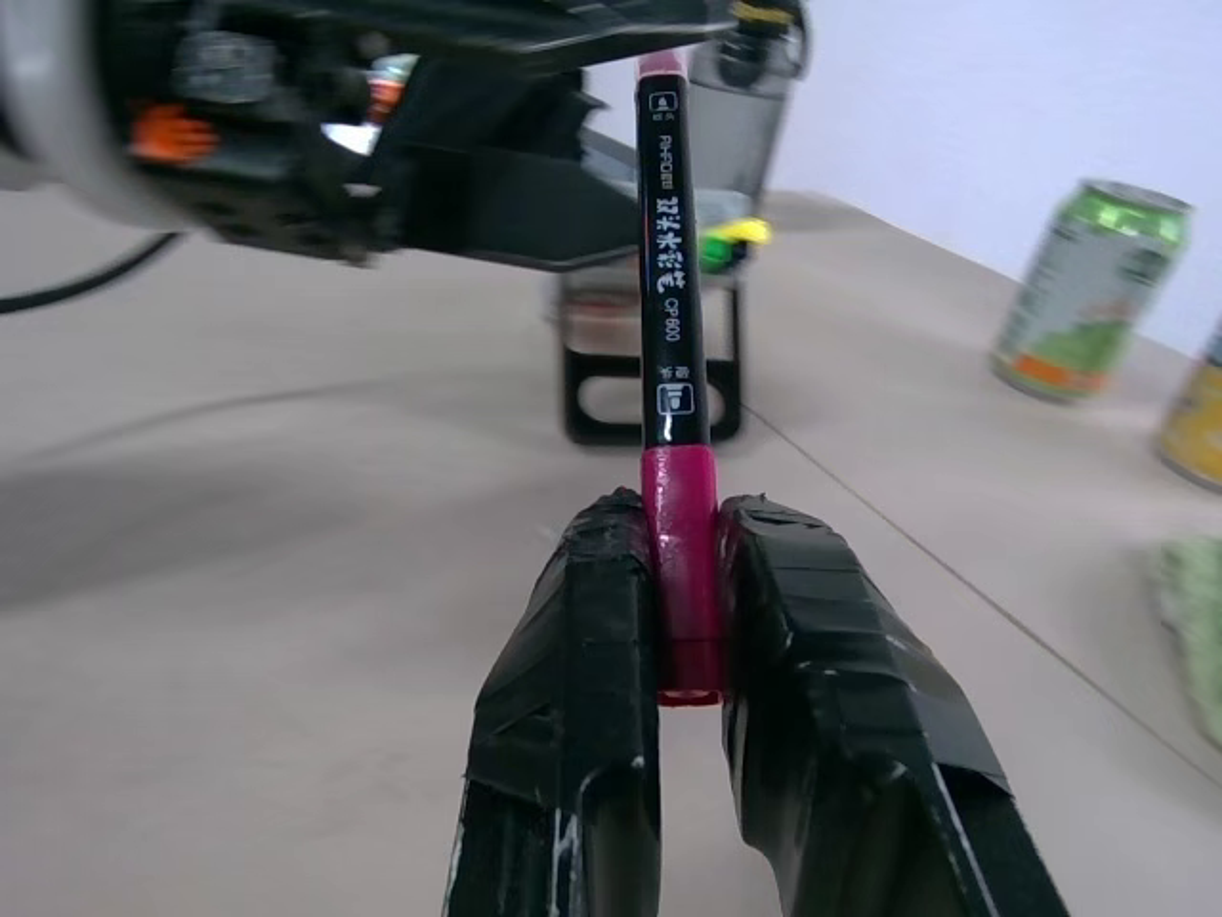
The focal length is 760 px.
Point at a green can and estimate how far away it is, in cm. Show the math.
Location: (1117, 237)
Edge pixels: (1033, 261), (1139, 314)
Size in the image = √((1139 - 1033)² + (314 - 261)²) = 119 px
Real size ≈ 5.7 cm
Depth = focal length · real size / size in the image = 760 · 5.7 / 119 = 36.4 cm
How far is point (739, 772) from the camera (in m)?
0.075
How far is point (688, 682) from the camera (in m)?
0.079
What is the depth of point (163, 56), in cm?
11.9
